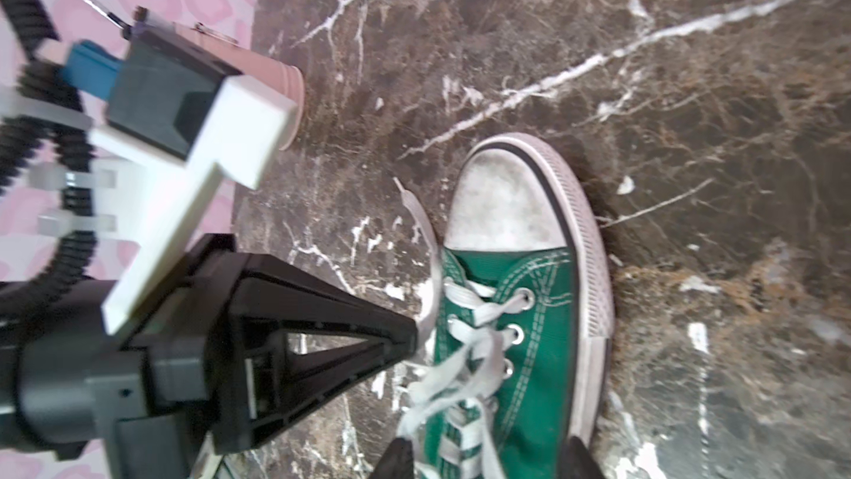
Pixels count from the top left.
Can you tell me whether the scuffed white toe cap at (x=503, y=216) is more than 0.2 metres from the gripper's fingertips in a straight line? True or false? false
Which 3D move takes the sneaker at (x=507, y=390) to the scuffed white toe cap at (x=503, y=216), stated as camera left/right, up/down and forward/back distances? 0.002 metres to the left, 0.077 metres up, 0.003 metres back
